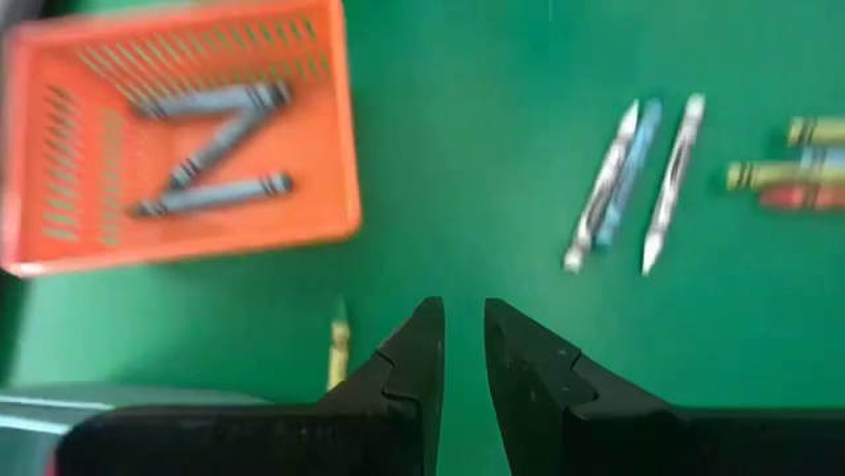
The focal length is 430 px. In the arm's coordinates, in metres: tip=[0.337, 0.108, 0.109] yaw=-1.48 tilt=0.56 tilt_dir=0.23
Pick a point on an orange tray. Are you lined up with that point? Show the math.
Orange tray: pixel (93, 156)
Spot straight below the gripper: (467, 323)
Offset right in the image ~ -0.189 m
Offset up in the image ~ 0.085 m
Image right, in the arm's axes = (cos(yaw), sin(yaw)) = (cos(-1.48), sin(-1.48)) = (0.091, -0.996)
Image up, in the arm's axes = (-sin(yaw), cos(yaw)) = (0.996, 0.091)
Move = offset right * image right + offset up * image up = -0.189 * (0.091, -0.996) + 0.085 * (0.996, 0.091) = (0.067, 0.196) m
New position = tip + move = (0.337, 0.108) + (0.067, 0.196) = (0.404, 0.304) m
Length of the move = sqrt(0.067**2 + 0.196**2) = 0.207 m
Lined up (within 0.02 m)? 0.207 >= 0.02, so no
